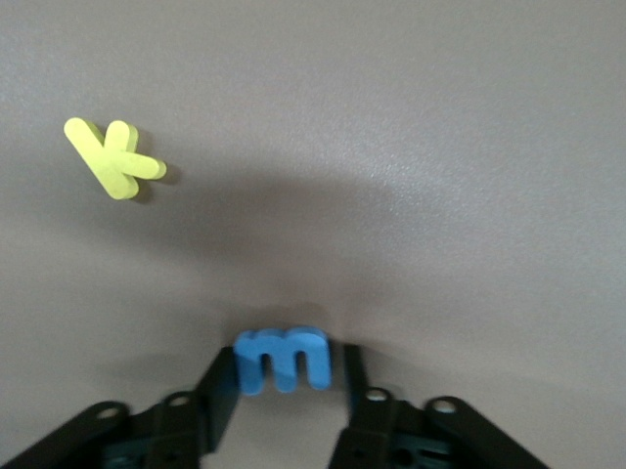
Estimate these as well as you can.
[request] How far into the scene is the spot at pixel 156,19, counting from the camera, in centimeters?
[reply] Depth: 13.9 centimeters.
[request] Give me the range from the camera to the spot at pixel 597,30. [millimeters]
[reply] 142 millimeters or so.
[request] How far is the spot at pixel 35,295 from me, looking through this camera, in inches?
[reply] The camera is 5.8 inches from the spot at pixel 35,295.
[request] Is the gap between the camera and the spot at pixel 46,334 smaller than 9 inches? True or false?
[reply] true
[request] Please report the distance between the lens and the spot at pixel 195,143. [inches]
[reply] I'd estimate 5.6 inches.
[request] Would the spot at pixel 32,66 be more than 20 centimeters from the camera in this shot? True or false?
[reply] false
